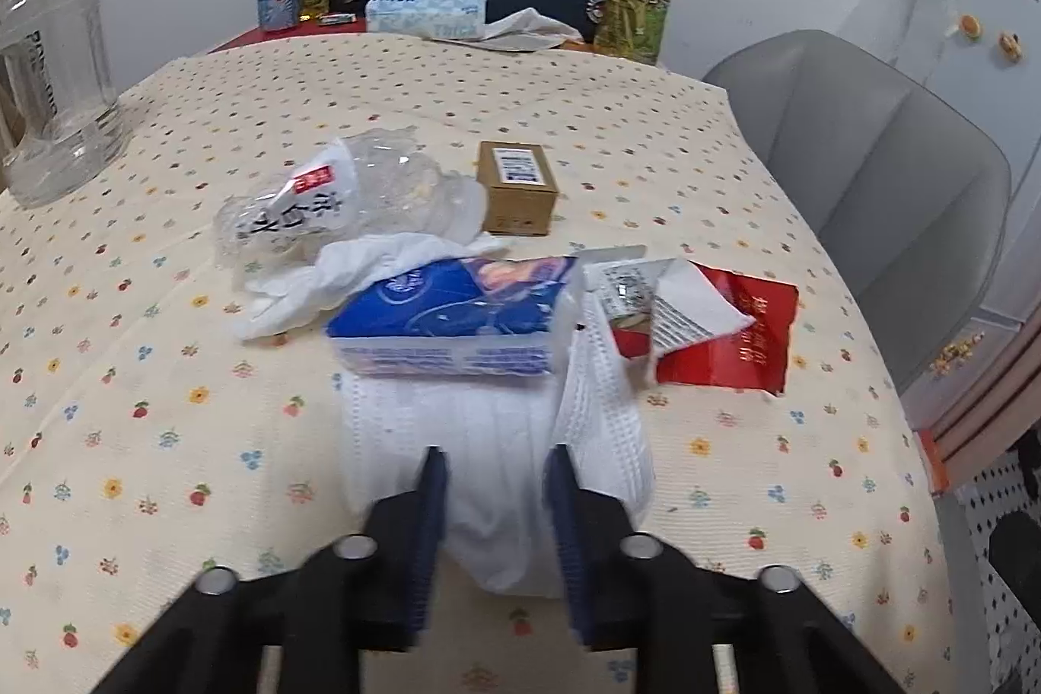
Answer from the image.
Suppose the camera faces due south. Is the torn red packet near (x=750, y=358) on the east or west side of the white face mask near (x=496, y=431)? west
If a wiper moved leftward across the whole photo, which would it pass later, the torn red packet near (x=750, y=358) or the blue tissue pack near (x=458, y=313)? the blue tissue pack
